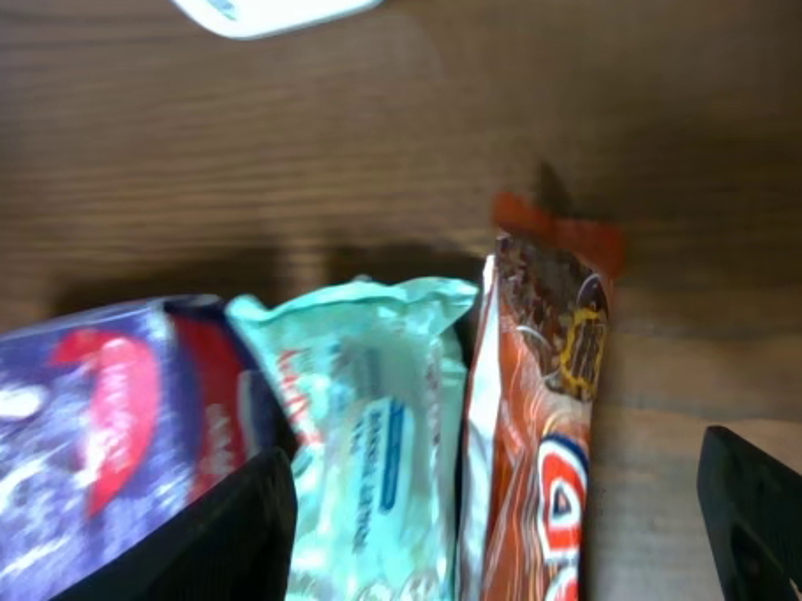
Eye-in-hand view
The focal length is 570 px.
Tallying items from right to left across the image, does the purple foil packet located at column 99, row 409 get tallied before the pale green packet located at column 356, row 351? no
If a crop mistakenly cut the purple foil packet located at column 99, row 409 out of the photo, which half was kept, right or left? right
